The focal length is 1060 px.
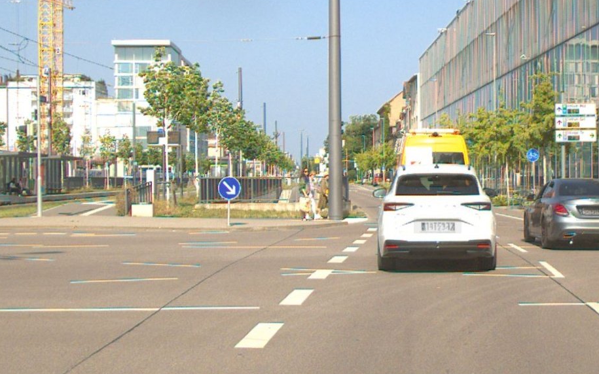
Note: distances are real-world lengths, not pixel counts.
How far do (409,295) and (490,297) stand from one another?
3.26 feet

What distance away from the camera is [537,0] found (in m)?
69.3

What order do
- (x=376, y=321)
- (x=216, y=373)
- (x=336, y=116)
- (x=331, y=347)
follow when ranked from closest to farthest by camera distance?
(x=216, y=373) < (x=331, y=347) < (x=376, y=321) < (x=336, y=116)

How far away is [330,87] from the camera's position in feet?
116

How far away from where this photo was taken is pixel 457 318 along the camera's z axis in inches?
425

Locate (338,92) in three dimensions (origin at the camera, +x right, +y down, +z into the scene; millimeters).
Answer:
(1318, -3005, 35325)

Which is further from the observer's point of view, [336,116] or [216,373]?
[336,116]

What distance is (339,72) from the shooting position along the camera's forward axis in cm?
3532

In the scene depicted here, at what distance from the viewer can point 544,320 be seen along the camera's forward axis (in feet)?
34.6

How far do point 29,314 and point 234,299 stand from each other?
2296 millimetres

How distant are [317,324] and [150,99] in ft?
102

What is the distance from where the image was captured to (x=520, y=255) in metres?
18.7

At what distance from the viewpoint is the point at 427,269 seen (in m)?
16.1

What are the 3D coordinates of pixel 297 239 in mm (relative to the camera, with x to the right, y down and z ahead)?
(-36, 1174, 24866)

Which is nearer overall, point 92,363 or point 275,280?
point 92,363

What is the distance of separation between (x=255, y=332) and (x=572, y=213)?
11.7 m

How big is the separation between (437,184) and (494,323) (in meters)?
4.89

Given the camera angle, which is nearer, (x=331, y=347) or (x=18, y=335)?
(x=331, y=347)

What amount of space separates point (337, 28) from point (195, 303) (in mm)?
23990

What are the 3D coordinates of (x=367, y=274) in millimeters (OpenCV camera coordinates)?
(999, 1222, 15471)

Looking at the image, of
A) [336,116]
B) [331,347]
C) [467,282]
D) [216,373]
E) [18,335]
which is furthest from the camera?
[336,116]

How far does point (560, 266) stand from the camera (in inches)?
641

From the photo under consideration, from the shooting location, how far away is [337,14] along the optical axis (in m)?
35.3
